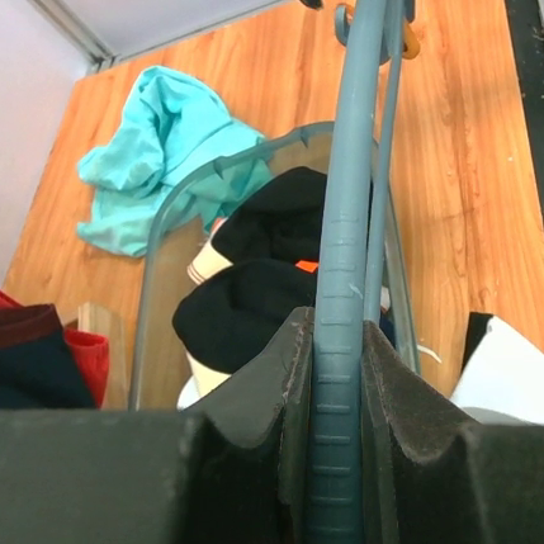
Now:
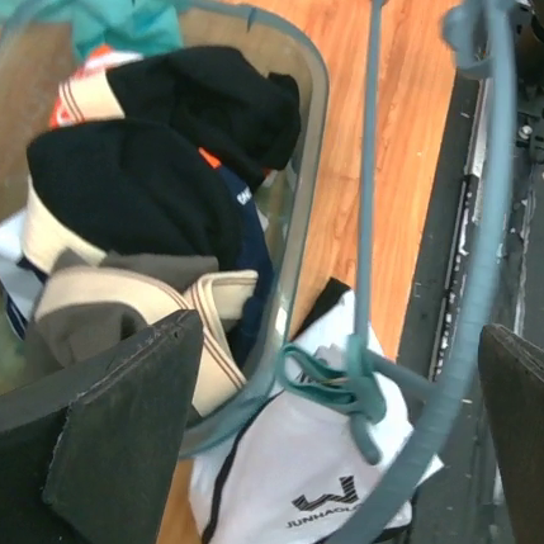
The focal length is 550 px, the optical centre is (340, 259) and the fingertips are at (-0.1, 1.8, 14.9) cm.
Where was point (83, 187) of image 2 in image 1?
[214, 336]
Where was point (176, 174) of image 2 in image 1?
[284, 292]
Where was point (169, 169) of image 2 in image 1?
[277, 291]
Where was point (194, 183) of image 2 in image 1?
[300, 292]
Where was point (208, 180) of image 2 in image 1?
[310, 285]
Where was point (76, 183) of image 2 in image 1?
[209, 335]
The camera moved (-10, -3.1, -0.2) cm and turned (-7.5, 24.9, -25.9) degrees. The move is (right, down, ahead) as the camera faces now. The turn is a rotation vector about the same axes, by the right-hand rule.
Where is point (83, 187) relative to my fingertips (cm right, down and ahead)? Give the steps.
In image 1: (214, 336)
Lens distortion: small
Corrected for the turn = (214, 336) rotated by (7.5, -24.9, 25.9) degrees = (-87, 134)
Shift in x = -87 - 83 = -170 px
Pixels from centre = -87 - 340 = -427 px
Depth = (focal length * move right - pixels from centre * move ahead) / shift = (550 * (-10) - (-427) * (-0.2)) / (-170) = (-5500 - 85.4) / (-170) = -5585.4 / (-170) = 32.9 cm
Right of the camera: about -15.5 cm
Down from the camera: about -4.4 cm
From the fingertips = (right, down, depth) - fingertips = (-15.5, -4.4, 32.9) - (-0.1, 1.8, 14.9) = (-15.4, -6.2, 18.0) cm
Between the fingers? no
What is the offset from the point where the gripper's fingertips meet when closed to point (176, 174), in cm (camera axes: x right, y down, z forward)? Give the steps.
In image 1: (284, 292)
Lens distortion: small
Corrected for the turn = (284, 292) rotated by (7.5, -24.9, 25.9) degrees = (28, 128)
Shift in x = 28 - 176 = -148 px
Pixels from centre = 28 - 340 = -312 px
Depth = (focal length * move right - pixels from centre * move ahead) / shift = (550 * (-10) - (-312) * (-0.2)) / (-148) = (-5500 - 62.4) / (-148) = -5562.4 / (-148) = 37.6 cm
Right of the camera = (x - centre x) * depth / focal length = (176 - 340) * 37.6 / 550 = -11.2 cm
Down from the camera = (y - centre y) * depth / focal length = (174 - 259) * 37.6 / 550 = -5.8 cm
From the fingertips = (right, down, depth) - fingertips = (-11.2, -5.8, 37.6) - (-0.1, 1.8, 14.9) = (-11.1, -7.6, 22.7) cm
Between the fingers? no
